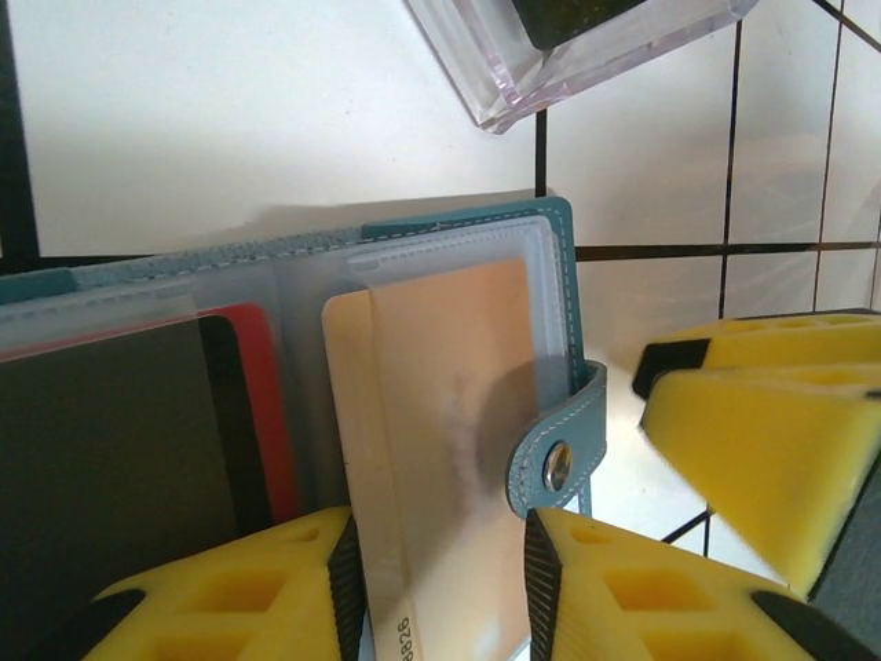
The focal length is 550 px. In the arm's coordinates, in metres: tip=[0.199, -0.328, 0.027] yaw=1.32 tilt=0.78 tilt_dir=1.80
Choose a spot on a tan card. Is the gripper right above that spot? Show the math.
Tan card: pixel (430, 354)
Spot straight below the gripper: (443, 530)
Offset right in the picture ≈ -0.001 m
Offset up in the picture ≈ 0.031 m
Picture right, in the arm's axes = (cos(yaw), sin(yaw)) = (cos(1.32), sin(1.32)) = (0.248, 0.969)
Picture up, in the arm's axes = (-sin(yaw), cos(yaw)) = (-0.969, 0.248)
Move = offset right · picture right + offset up · picture up = -0.001 · (0.248, 0.969) + 0.031 · (-0.969, 0.248) = (-0.030, 0.007) m
Target = tip + move = (0.199, -0.328) + (-0.030, 0.007) = (0.169, -0.321) m
Distance to move = √((-0.030)² + 0.007²) = 0.031 m
Lined up (within 0.02 m)? 0.031 ≥ 0.02, so no
